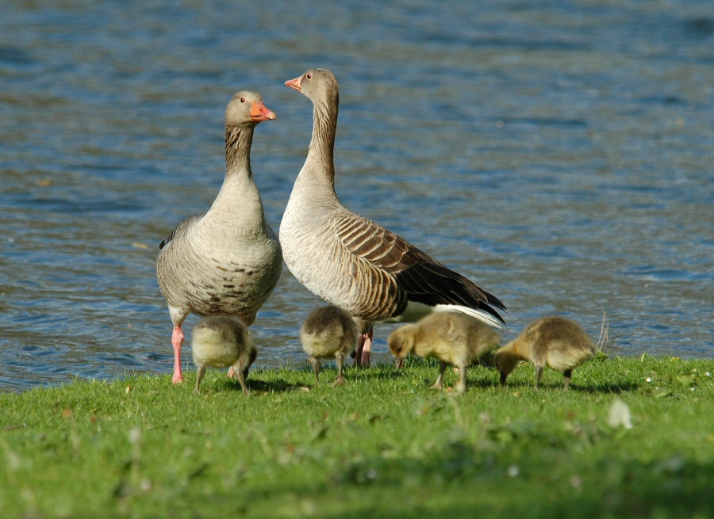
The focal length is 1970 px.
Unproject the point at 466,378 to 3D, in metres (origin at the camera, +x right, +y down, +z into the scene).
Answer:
(0.99, 1.07, 17.72)

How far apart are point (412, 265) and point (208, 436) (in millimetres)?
8489

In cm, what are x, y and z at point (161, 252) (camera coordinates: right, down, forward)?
(-199, -7, 2003)

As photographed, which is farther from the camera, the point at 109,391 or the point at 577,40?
the point at 577,40

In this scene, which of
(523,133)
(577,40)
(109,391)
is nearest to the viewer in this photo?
(109,391)

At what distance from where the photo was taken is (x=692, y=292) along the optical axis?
28.7 m

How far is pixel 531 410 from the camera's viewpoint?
13227mm

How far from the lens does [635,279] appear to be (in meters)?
30.2

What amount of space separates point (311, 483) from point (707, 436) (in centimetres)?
272

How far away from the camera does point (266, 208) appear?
121ft

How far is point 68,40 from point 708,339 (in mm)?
41687

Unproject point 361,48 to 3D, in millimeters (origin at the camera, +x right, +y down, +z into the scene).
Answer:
(145, -6989, 65187)

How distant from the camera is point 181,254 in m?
18.7

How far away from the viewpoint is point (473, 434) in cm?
1122

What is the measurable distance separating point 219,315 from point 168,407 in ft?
4.35

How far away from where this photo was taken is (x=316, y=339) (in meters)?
16.5

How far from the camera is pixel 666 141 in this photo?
1854 inches

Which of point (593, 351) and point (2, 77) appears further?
point (2, 77)

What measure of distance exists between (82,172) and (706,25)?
1490 inches

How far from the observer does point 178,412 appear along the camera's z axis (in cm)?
1509

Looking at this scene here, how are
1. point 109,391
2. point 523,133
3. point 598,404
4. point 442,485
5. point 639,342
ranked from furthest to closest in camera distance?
point 523,133 > point 639,342 > point 109,391 > point 598,404 > point 442,485

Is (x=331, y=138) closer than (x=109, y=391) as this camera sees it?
No

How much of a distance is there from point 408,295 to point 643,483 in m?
11.2
